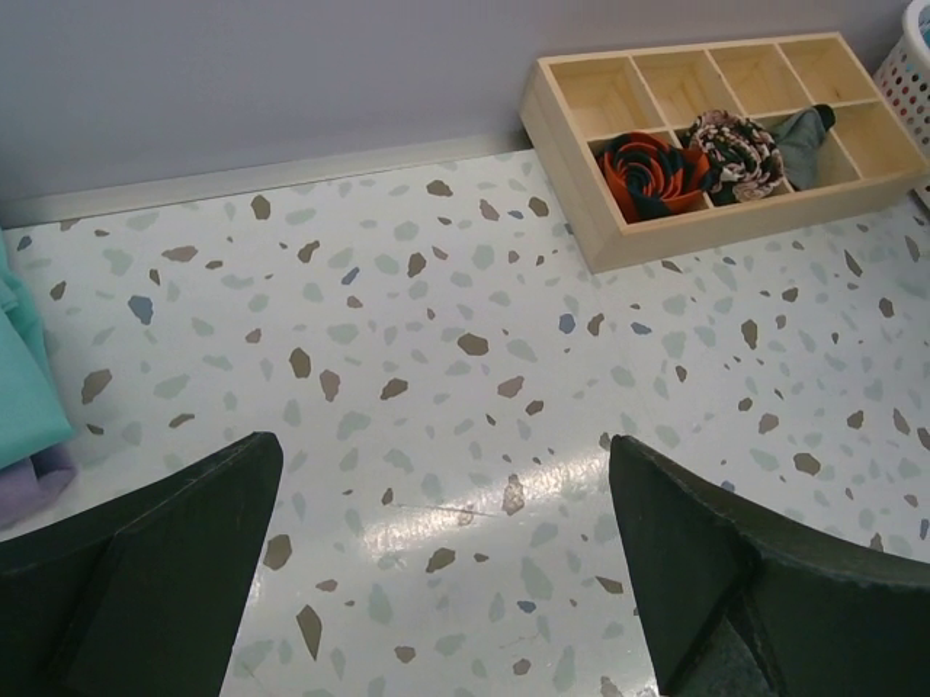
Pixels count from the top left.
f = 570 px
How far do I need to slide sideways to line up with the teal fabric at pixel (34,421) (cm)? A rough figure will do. Left: 20 centimeters.
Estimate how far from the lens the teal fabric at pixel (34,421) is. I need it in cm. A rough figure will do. 27 centimeters.
